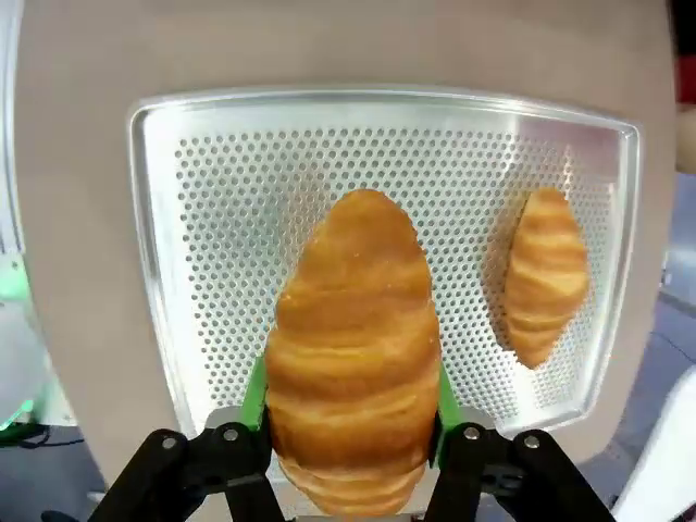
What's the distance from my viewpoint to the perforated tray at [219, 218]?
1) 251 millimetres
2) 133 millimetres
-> 1
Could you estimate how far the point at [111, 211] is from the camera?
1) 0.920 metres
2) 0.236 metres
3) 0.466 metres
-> 2
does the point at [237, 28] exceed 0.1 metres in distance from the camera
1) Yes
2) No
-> 1
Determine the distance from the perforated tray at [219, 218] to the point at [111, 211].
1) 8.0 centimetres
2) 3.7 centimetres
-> 1
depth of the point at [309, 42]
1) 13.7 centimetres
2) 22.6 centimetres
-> 2
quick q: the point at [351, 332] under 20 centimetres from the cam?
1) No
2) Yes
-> 2
